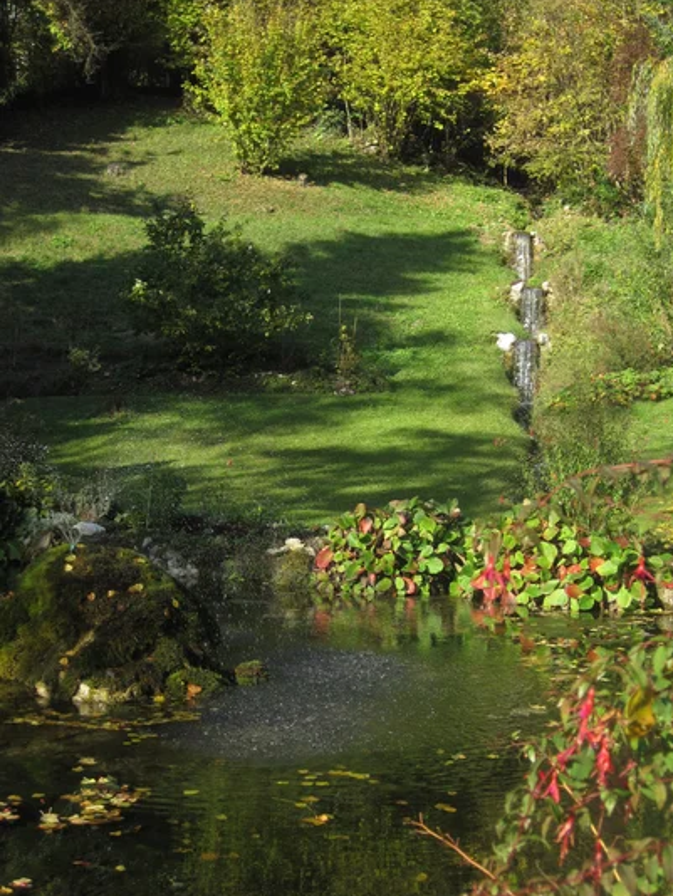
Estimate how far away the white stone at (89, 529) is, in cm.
1346.9
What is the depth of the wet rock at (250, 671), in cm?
951.6
